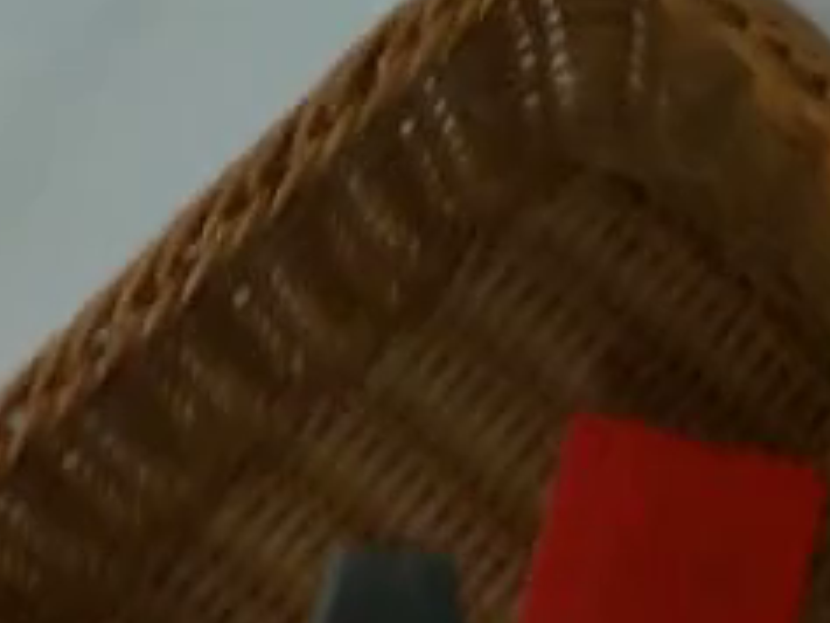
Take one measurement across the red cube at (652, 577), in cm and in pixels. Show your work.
Actual size ≈ 4.8 cm
Endpoints: (537, 551), (800, 612)
Apparent size = √((800 - 537)² + (612 - 551)²) = 270 px
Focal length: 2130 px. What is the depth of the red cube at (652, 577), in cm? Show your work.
Distance = focal length × actual size / apparent size = 2130 × 4.8 / 270 = 37.9 cm
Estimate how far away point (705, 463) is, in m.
0.399
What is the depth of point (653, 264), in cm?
46.7
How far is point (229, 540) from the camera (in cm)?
46.0
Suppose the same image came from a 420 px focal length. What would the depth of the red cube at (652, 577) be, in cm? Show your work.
Distance = focal length × actual size / apparent size = 420 × 4.8 / 270 = 7.5 cm
